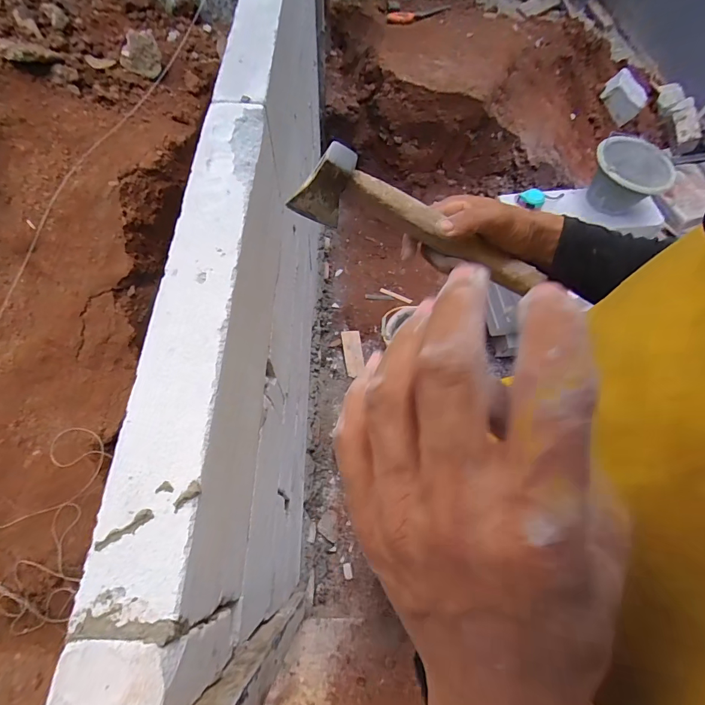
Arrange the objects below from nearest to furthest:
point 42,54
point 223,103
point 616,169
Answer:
1. point 223,103
2. point 42,54
3. point 616,169

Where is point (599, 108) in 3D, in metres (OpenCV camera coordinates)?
(1.381, -1.364, 2.158)

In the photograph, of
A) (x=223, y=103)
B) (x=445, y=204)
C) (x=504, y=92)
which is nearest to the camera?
(x=445, y=204)

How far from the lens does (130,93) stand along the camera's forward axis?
1.120 metres

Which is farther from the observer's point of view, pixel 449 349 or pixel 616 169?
pixel 616 169

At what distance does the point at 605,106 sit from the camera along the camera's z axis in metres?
2.169

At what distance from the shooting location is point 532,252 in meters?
0.409

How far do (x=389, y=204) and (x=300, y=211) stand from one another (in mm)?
103

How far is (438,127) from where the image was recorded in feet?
5.692

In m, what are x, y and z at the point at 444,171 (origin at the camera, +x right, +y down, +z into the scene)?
(0.452, -0.884, 1.884)

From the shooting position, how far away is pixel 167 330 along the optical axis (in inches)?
14.64

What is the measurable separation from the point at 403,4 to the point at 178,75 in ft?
5.483

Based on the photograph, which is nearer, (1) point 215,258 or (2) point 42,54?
(1) point 215,258

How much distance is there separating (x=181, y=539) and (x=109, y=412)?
836mm

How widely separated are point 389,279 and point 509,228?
4.797ft

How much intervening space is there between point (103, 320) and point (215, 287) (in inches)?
29.96

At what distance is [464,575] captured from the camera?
11.3cm

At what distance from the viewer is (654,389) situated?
0.197 meters

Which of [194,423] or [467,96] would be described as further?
[467,96]

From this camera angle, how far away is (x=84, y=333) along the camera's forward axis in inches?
38.24

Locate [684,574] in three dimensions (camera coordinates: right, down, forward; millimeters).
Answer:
(133, 89, 155)

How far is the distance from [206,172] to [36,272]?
0.825 metres

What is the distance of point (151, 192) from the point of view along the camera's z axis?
101.6 cm
